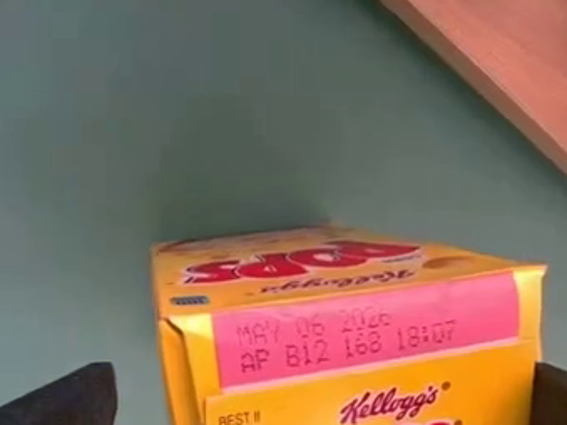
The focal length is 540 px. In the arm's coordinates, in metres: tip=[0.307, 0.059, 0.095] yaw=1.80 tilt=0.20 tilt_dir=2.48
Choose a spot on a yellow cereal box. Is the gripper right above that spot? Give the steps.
Yellow cereal box: pixel (350, 337)
Going straight down, the gripper lands at: (320, 385)
Error right in the picture: about 0.000 m
Error up in the picture: about 0.015 m
Picture right, in the arm's axes = (cos(yaw), sin(yaw)) = (cos(1.80), sin(1.80)) = (-0.227, 0.974)
Picture up, in the arm's axes = (-sin(yaw), cos(yaw)) = (-0.974, -0.227)
Move = error right * picture right + error up * picture up = 0.000 * (-0.227, 0.974) + 0.015 * (-0.974, -0.227) = (-0.015, -0.003) m
New position = tip + move = (0.307, 0.059) + (-0.015, -0.003) = (0.292, 0.056) m
Length of the move = sqrt((-0.015)^2 + (-0.003)^2) = 0.015 m
Lined up (within 0.02 m)? 0.015 < 0.02, so yes
